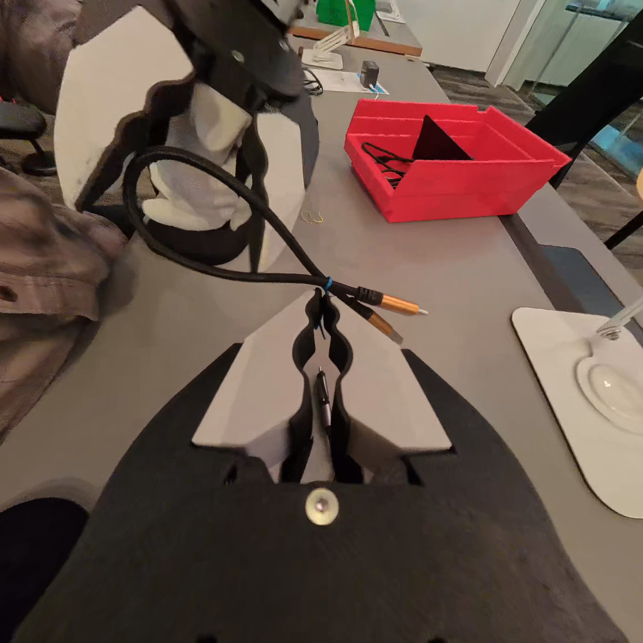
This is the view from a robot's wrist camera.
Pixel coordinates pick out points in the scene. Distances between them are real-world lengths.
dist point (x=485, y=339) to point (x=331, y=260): 0.218 m
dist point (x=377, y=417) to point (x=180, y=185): 0.200 m
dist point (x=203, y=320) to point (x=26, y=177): 2.087 m
